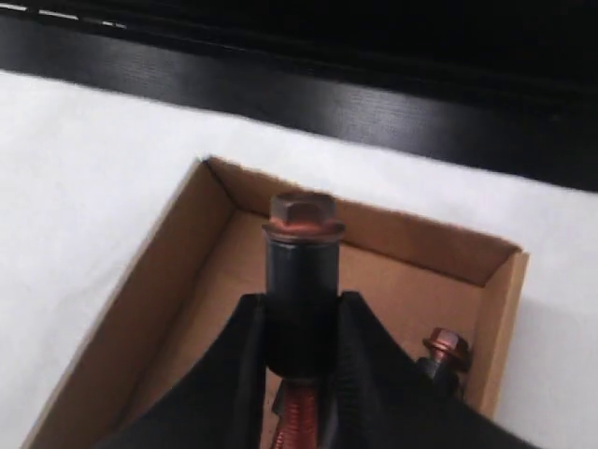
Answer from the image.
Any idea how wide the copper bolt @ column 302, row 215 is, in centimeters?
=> 1.5 cm
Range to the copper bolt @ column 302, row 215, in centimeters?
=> 10.5 cm
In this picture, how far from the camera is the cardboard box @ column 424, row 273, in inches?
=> 9.3 in
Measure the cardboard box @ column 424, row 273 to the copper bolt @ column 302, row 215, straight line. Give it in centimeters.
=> 14.8 cm
